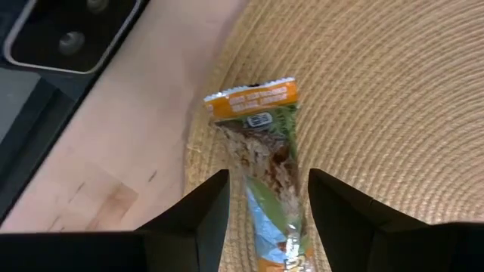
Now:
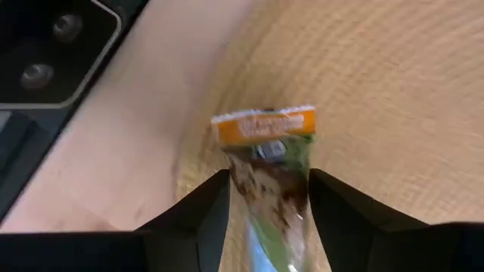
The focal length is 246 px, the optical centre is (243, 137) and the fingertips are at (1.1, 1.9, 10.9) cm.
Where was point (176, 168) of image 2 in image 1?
[187, 132]
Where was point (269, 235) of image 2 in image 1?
[265, 195]
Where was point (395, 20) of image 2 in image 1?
[386, 1]
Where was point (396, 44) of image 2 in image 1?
[386, 22]
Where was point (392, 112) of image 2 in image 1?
[381, 85]
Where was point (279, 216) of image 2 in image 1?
[272, 178]
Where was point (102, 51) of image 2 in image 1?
[122, 25]
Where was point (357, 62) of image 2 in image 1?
[351, 39]
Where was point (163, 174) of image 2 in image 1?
[174, 141]
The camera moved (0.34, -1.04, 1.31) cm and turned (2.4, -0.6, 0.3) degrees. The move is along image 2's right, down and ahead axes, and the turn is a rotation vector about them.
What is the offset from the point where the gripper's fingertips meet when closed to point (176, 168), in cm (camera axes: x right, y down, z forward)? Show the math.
In image 1: (187, 132)
Lens distortion: small
With the camera's turn undone = (187, 132) rotated by (-2.4, 0.6, -0.3) degrees = (190, 143)
Parallax in y = 143 − 168 = -25 px
Pixels from centre = 143 − 137 = 6 px
Depth = (focal length × move down − pixels from centre × move ahead) ÷ parallax = (246 × (-1.04) − 6 × 1.31) ÷ (-25) = (-255.84 − 7.86) ÷ (-25) = -263.7 ÷ (-25) = 10.5 cm
Right of the camera = (x − centre x) × depth ÷ focal length = (176 − 243) × 10.5 ÷ 246 = -2.9 cm
Down from the camera = (y − centre y) × depth ÷ focal length = (168 − 137) × 10.5 ÷ 246 = 1.3 cm
Offset = (right, down, depth) − fingertips = (-2.9, 1.3, 10.5) − (1.1, 1.9, 10.9) = (-4.0, -0.6, -0.4) cm
Between the fingers? maybe
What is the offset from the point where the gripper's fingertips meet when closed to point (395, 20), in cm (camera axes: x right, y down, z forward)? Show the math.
In image 1: (386, 1)
Lens distortion: small
With the camera's turn undone = (386, 1) rotated by (-2.4, 0.6, -0.3) degrees = (386, 13)
Parallax in x = 386 − 395 = -9 px, too small to triangulate
Depth ≈ 10.5 cm
Right of the camera = (x − centre x) × depth ÷ focal length = (395 − 243) × 10.5 ÷ 246 = 6.5 cm
Down from the camera = (y − centre y) × depth ÷ focal length = (20 − 137) × 10.5 ÷ 246 = -5.0 cm
Offset = (right, down, depth) − fingertips = (6.5, -5.0, 10.5) − (1.1, 1.9, 10.9) = (5.4, -6.9, -0.4) cm
Between the fingers? no
